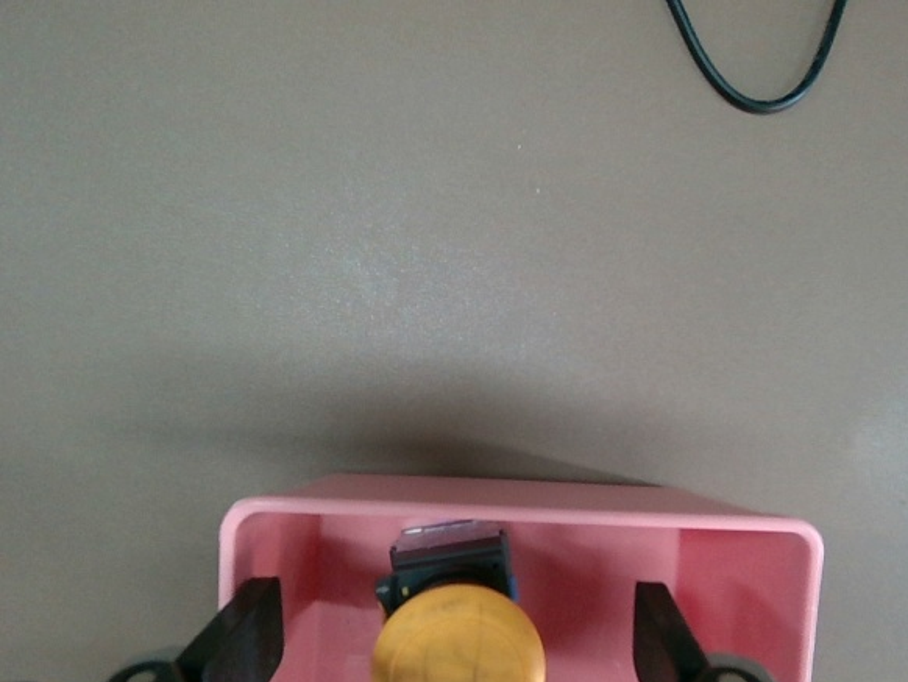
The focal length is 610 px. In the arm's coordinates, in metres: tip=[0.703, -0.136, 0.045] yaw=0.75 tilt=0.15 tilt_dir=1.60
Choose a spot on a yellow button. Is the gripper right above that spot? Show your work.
Yellow button: pixel (456, 668)
Where the gripper would land: (463, 596)
Gap right in the image: about -0.003 m
Gap up in the image: about -0.003 m
Image right, in the arm's axes = (cos(yaw), sin(yaw)) = (cos(0.75), sin(0.75)) = (0.732, 0.682)
Image up, in the arm's axes = (-sin(yaw), cos(yaw)) = (-0.682, 0.732)
Move = gap right * image right + gap up * image up = -0.003 * (0.732, 0.682) + (-0.003) * (-0.682, 0.732) = (0.000, -0.004) m
Goal = tip + move = (0.703, -0.136) + (0.000, -0.004) = (0.703, -0.140) m
Length of the move = sqrt(0.000^2 + (-0.004)^2) = 0.004 m
Lined up (within 0.02 m)? 0.004 < 0.02, so yes
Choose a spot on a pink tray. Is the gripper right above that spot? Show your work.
Pink tray: pixel (748, 587)
Where the gripper would land: (463, 596)
Gap right in the image: about 0.084 m
Gap up in the image: about -0.003 m
Image right, in the arm's axes = (cos(yaw), sin(yaw)) = (cos(0.75), sin(0.75)) = (0.732, 0.682)
Image up, in the arm's axes = (-sin(yaw), cos(yaw)) = (-0.682, 0.732)
Move = gap right * image right + gap up * image up = 0.084 * (0.732, 0.682) + (-0.003) * (-0.682, 0.732) = (0.064, 0.055) m
Goal = tip + move = (0.703, -0.136) + (0.064, 0.055) = (0.767, -0.081) m
Length of the move = sqrt(0.064^2 + 0.055^2) = 0.084 m
Lined up (within 0.02 m)? 0.084 >= 0.02, so no
